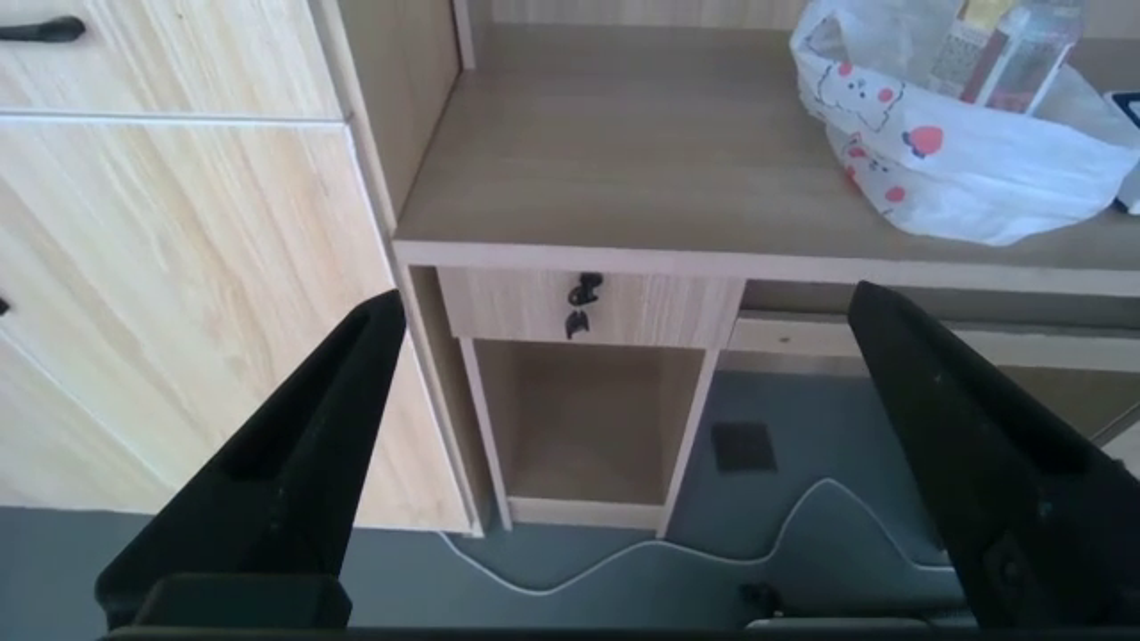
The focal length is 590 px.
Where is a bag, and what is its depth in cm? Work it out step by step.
Position in the image: (975, 175)
Edge pixels: (793, 35), (1096, 213)
Size in the image = sqrt((1096 - 793)**2 + (213 - 35)**2) = 351 px
Real size ~ 29.9 cm
Depth = focal length * real size / size in the image = 590 * 29.9 / 351 = 50.3 cm
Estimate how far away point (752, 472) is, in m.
1.10
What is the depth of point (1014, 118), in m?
0.46
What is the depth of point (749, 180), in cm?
57.3
